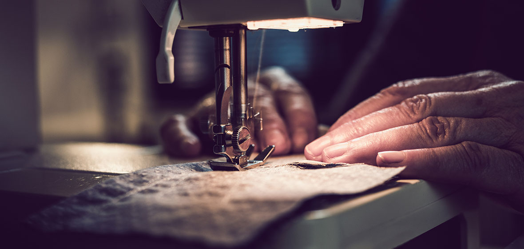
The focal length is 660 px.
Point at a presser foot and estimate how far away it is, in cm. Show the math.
Position in the image: (244, 161)
Edge pixels: (211, 169), (274, 150)
Size in pixels = sqrt((274 - 211)^2 + (169 - 150)^2) = 66 px
Physical size: about 3.1 cm
Depth = focal length * physical size / size in pixels = 660 * 3.1 / 66 = 31.0 cm
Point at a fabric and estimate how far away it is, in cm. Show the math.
Position in the image: (204, 199)
Edge pixels: (29, 220), (401, 170)
Size in pixels = sqrt((401 - 29)^2 + (220 - 170)^2) = 375 px
Physical size: about 14.7 cm
Depth = focal length * physical size / size in pixels = 660 * 14.7 / 375 = 25.9 cm
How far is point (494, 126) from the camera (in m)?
0.33
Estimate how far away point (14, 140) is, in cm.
46.6
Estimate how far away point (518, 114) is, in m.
0.34
